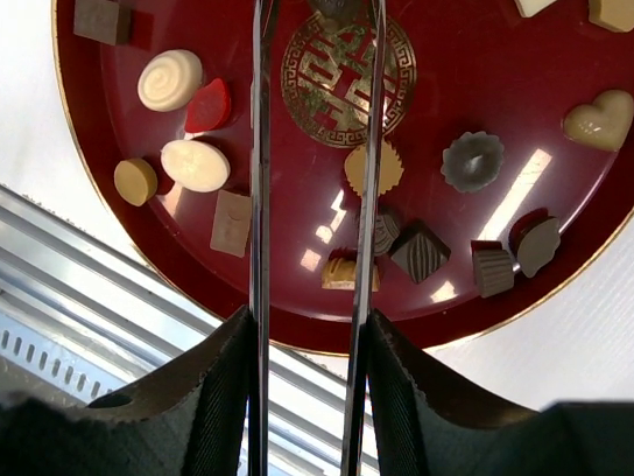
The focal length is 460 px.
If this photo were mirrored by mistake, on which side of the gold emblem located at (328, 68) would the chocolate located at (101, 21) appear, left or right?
right
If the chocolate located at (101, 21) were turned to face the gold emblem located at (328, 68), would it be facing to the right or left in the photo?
right
